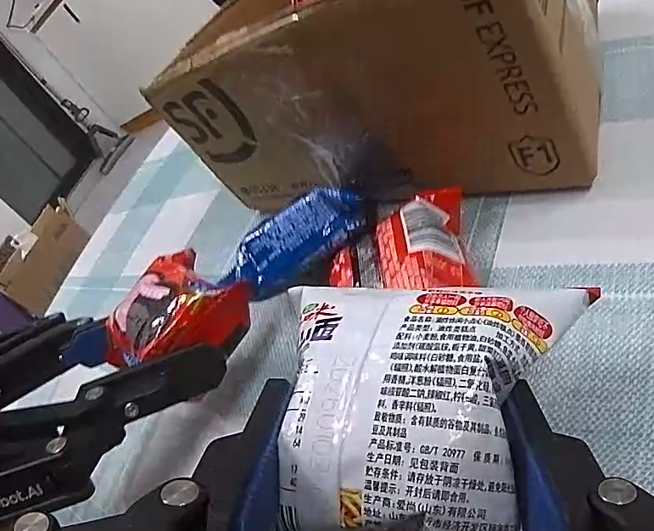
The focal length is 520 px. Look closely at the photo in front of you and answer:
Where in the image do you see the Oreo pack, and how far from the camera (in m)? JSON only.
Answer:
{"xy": [185, 312], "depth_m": 0.198}

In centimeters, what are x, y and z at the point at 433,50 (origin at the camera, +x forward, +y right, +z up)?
(15.5, 3.3, 6.9)

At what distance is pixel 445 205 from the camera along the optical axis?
0.197 metres

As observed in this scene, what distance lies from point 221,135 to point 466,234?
0.130m

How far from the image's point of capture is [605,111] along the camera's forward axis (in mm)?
198

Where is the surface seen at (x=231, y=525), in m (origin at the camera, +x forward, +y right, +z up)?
(0.071, -0.015, -0.039)

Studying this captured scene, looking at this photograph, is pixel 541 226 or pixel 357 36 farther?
pixel 541 226

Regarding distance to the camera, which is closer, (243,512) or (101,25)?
(243,512)

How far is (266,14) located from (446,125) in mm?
184

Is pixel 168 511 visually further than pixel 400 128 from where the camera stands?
No

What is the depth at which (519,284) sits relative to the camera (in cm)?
17.4

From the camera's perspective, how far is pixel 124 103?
2452mm

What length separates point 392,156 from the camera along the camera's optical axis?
21.0 centimetres

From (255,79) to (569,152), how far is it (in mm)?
126

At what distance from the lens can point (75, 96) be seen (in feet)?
7.976

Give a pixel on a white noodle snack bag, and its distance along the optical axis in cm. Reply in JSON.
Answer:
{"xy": [415, 383], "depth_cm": 9.8}

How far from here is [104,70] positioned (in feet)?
7.500

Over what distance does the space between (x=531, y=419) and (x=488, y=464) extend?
0.48 inches

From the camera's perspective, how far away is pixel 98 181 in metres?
2.526
